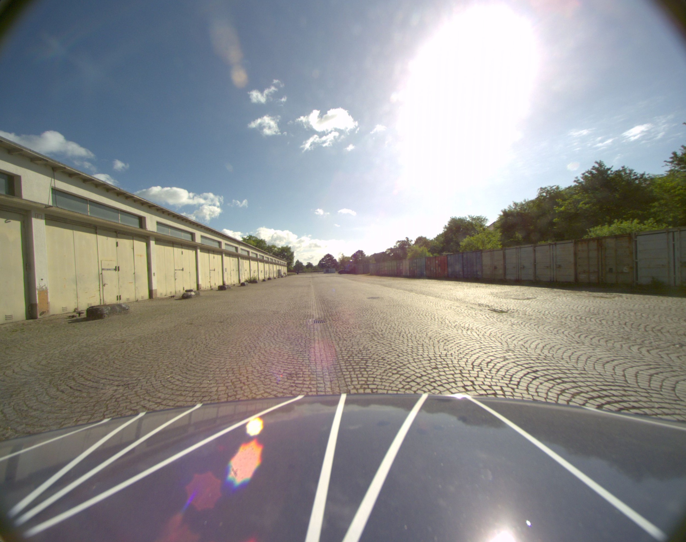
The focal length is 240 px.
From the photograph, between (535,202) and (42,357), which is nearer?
(42,357)

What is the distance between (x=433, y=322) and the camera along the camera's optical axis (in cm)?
705

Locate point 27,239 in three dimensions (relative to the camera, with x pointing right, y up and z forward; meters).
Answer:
(-10.66, 1.14, 8.11)

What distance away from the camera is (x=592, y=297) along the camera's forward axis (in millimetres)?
10001

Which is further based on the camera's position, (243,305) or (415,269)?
(415,269)

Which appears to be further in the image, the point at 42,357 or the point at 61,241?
the point at 61,241

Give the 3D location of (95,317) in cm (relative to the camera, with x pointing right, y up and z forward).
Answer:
(-823, -145, 798)

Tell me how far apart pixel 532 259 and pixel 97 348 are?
21392mm

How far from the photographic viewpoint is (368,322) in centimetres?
751

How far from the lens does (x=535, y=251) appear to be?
627 inches

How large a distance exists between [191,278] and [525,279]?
24856mm

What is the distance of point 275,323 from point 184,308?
242 inches

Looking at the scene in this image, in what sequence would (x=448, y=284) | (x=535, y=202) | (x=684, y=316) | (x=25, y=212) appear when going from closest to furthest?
1. (x=684, y=316)
2. (x=25, y=212)
3. (x=448, y=284)
4. (x=535, y=202)

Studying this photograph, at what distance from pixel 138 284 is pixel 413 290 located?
1642 cm

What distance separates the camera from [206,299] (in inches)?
585

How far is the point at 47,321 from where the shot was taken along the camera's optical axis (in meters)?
8.52

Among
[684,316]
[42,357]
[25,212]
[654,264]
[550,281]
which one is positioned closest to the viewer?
[42,357]

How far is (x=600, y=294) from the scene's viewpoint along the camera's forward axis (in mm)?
10788

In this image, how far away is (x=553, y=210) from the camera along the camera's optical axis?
36045 mm

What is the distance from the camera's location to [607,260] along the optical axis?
1216cm

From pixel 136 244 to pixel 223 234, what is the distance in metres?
12.1

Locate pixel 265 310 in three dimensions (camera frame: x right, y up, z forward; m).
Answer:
(-3.44, -1.59, 10.52)

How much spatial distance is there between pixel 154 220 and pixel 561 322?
19.8m
